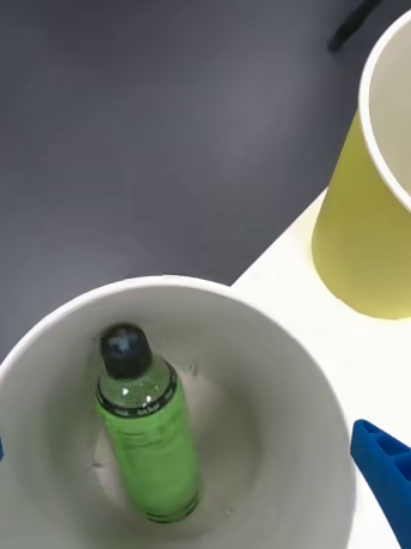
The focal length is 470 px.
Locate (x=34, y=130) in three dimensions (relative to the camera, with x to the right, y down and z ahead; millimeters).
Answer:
(-512, -427, 1396)

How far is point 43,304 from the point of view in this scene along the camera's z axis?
3.996 ft

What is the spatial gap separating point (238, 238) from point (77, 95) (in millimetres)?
675

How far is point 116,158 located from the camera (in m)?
1.367

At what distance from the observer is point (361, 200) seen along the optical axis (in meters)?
0.338

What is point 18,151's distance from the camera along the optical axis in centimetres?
137.2

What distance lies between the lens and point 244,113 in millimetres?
1424

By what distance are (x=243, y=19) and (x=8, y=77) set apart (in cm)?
76.1

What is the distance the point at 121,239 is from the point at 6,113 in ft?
1.835

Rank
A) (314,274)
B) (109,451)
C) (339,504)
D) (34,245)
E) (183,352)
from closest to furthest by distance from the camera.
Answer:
(339,504), (183,352), (109,451), (314,274), (34,245)

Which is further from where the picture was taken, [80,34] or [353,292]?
[80,34]

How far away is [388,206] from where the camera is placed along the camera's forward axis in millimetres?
304

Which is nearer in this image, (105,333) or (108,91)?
(105,333)

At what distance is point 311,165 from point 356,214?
3.476 ft

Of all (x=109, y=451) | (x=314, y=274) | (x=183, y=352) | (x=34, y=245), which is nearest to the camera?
(x=183, y=352)

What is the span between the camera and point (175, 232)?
129.0cm

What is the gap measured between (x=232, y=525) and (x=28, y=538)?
18.9cm

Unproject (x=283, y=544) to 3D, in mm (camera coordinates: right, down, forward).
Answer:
(50, 172, 291)

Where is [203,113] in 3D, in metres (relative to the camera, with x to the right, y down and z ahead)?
(-0.007, -0.477, 1.422)

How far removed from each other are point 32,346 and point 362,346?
0.352m

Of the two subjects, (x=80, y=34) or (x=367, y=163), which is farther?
(x=80, y=34)

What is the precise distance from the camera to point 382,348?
49.0 cm

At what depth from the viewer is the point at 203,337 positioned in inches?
13.76
